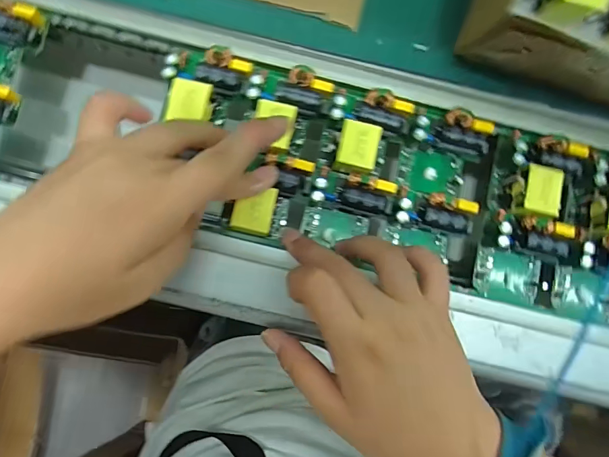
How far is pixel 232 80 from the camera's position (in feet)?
0.776

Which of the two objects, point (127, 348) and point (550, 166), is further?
point (127, 348)

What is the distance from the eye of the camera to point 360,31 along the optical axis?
0.827 feet

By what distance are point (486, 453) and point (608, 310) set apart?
0.147 metres

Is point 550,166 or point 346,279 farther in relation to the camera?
point 550,166

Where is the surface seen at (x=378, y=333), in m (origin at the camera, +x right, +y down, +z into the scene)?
(0.037, 0.054, 0.196)

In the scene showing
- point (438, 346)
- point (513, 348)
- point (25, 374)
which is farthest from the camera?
point (25, 374)

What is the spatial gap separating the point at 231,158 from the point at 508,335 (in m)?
0.204

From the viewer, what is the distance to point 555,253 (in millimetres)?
255

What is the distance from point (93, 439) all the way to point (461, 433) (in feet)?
2.449

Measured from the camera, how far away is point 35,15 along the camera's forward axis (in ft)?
0.745

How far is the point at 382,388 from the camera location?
0.193m

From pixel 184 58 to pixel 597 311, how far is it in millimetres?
324

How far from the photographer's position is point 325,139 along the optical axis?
26.0 centimetres

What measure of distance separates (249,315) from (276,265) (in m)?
0.036

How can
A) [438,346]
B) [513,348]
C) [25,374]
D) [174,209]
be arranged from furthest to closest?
[25,374]
[513,348]
[438,346]
[174,209]

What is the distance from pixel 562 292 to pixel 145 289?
265mm

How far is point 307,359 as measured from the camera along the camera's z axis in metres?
0.219

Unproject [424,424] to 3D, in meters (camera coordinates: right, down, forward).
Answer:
(0.059, 0.098, 0.193)

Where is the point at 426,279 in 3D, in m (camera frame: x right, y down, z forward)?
(0.068, 0.029, 0.221)

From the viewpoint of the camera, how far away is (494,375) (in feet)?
0.788

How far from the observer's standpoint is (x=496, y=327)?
0.249 meters
